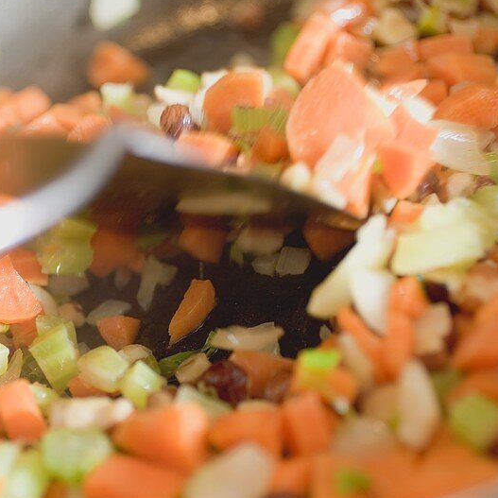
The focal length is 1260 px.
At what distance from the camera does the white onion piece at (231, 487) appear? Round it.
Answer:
Close to 23 cm.
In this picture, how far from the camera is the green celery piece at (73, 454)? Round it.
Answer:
25 cm or so.
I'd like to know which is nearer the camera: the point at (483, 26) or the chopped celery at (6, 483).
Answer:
The chopped celery at (6, 483), it seems.
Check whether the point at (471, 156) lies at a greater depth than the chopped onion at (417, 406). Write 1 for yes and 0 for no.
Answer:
1
